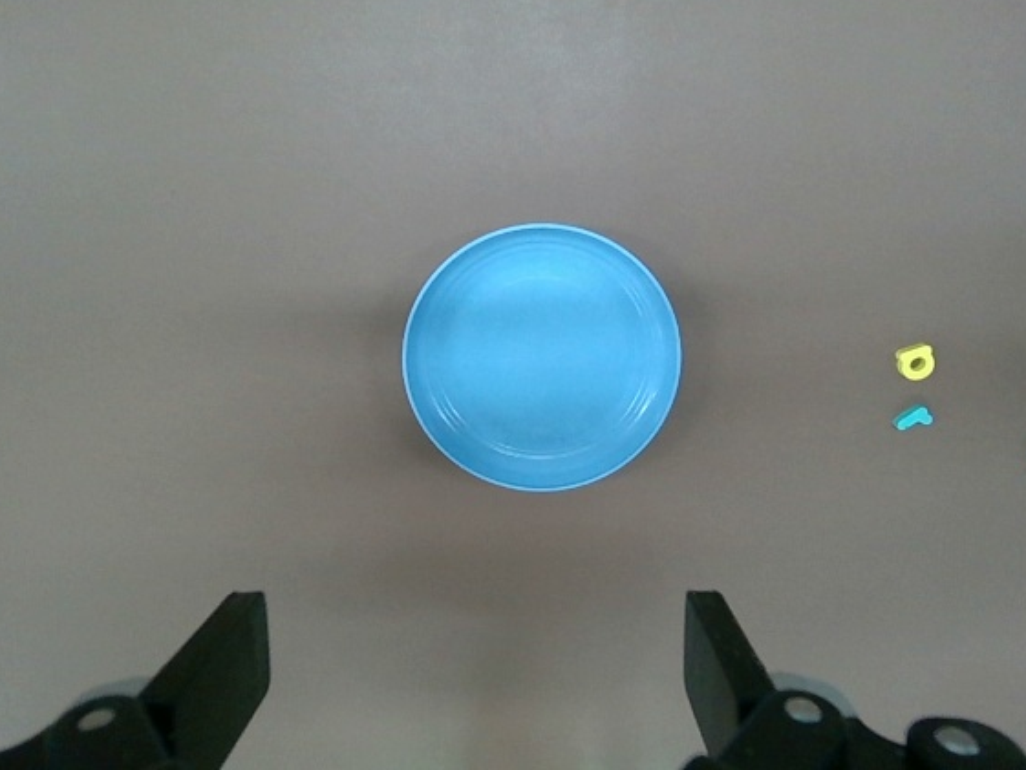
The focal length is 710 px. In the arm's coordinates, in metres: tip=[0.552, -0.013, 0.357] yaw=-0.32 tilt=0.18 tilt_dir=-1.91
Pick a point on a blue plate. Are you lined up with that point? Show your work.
Blue plate: at (542, 357)
Going straight down, the gripper lands at: (509, 291)
Error right in the picture ~ 0.023 m
Error up in the picture ~ -0.050 m
Picture right, in the arm's axes = (cos(yaw), sin(yaw)) = (cos(-0.32), sin(-0.32)) = (0.949, -0.315)
Picture up, in the arm's axes = (-sin(yaw), cos(yaw)) = (0.315, 0.949)
Move = error right * picture right + error up * picture up = 0.023 * (0.949, -0.315) + (-0.050) * (0.315, 0.949) = (0.006, -0.055) m
New position = tip + move = (0.552, -0.013) + (0.006, -0.055) = (0.558, -0.068) m
Length of the move = sqrt(0.006**2 + (-0.055)**2) = 0.055 m
Lined up (within 0.02 m)? 0.055 >= 0.02, so no
